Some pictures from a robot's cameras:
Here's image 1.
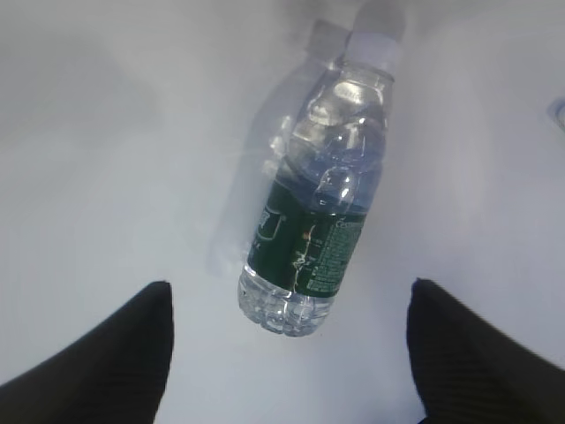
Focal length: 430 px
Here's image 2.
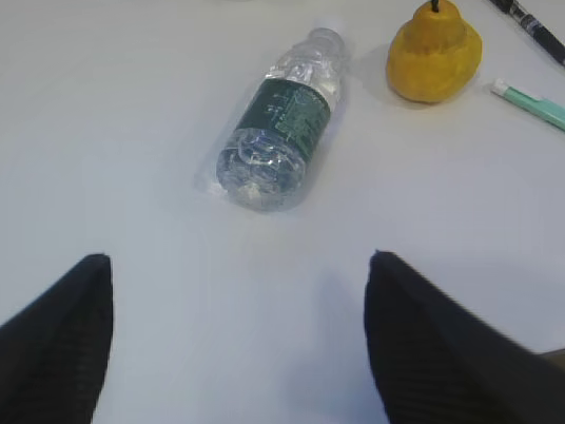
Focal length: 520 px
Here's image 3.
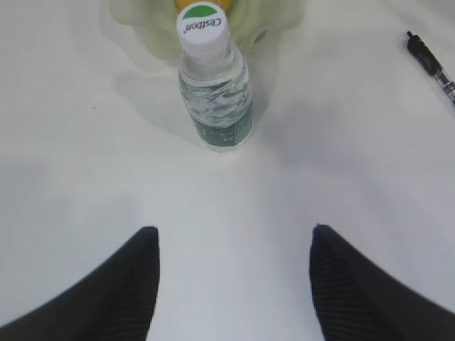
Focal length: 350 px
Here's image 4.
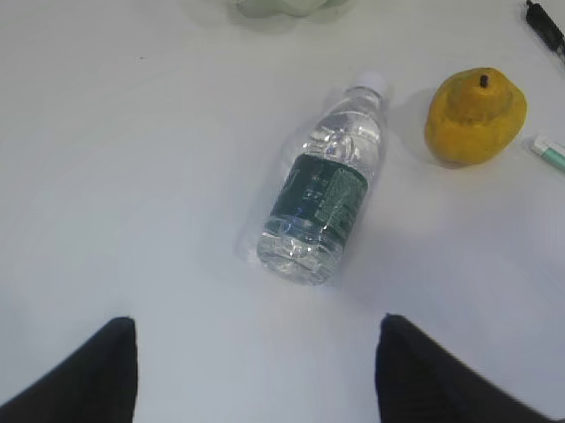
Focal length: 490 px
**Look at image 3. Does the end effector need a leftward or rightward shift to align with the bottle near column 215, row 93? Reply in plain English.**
Aligning the TCP with the bottle near column 215, row 93 requires a shift to the left.

